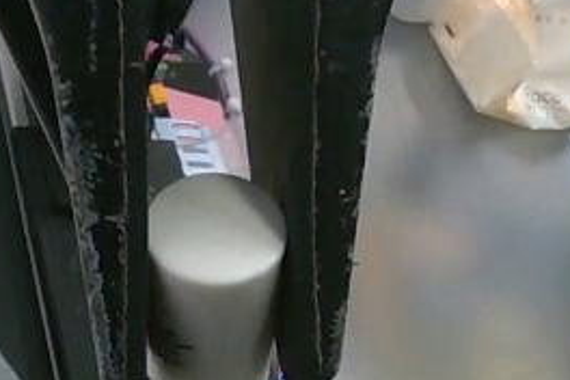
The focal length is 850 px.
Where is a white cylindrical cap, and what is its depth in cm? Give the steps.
Position in the image: (214, 225)
Edges: (152, 296), (273, 296)
Size in pixels = 273 - 152 = 121 px
Actual size: about 1.4 cm
Depth = focal length * actual size / size in pixels = 850 * 1.4 / 121 = 9.8 cm
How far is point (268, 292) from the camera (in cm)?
9.9
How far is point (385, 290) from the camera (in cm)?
52.9
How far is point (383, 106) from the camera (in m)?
0.625
